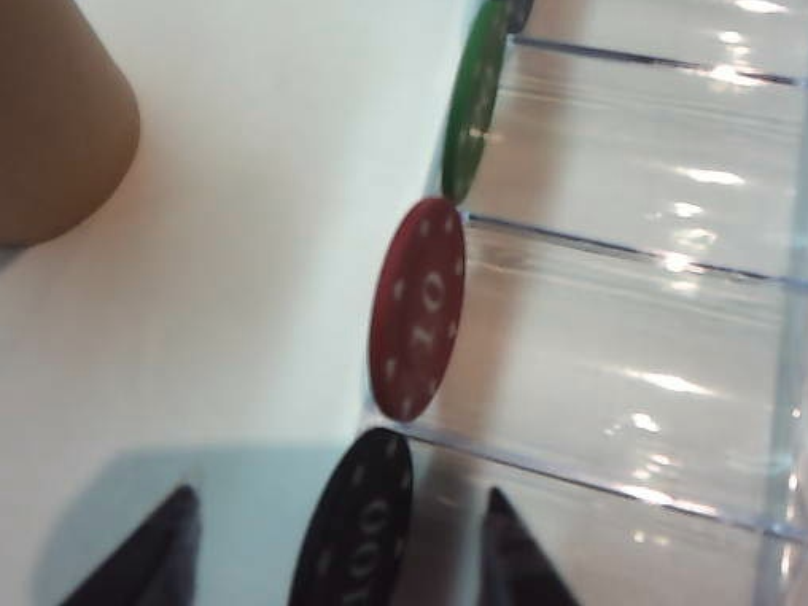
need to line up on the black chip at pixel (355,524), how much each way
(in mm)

2 millimetres to the right and 8 millimetres down

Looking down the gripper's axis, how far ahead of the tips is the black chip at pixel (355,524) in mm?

5 millimetres

